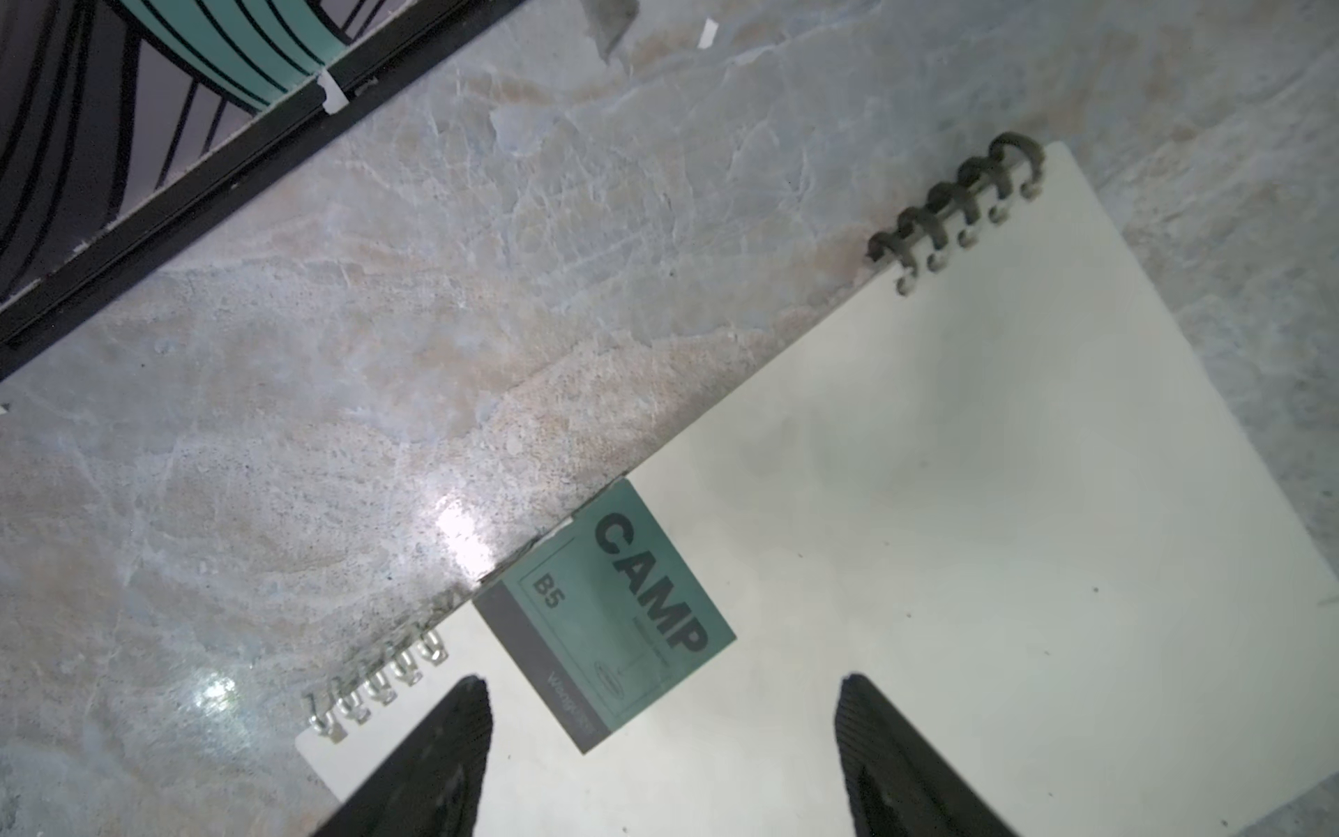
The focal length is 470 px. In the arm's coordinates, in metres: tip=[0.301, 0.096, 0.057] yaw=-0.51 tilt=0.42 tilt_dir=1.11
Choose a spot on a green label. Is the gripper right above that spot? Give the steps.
Green label: at (602, 614)
Going straight down, the gripper lands at: (666, 591)
Error right in the image ≈ -0.019 m
Error up in the image ≈ -0.006 m
Image right, in the arm's axes = (cos(yaw), sin(yaw)) = (cos(-0.51), sin(-0.51)) = (0.873, -0.488)
Image up, in the arm's axes = (-sin(yaw), cos(yaw)) = (0.488, 0.873)
Move = error right * image right + error up * image up = -0.019 * (0.873, -0.488) + (-0.006) * (0.488, 0.873) = (-0.020, 0.004) m
Target = tip + move = (0.301, 0.096) + (-0.020, 0.004) = (0.281, 0.100) m
Distance to move = sqrt((-0.020)^2 + 0.004^2) = 0.02040 m
Lined up (within 0.02 m)? 0.02040 >= 0.02, so no
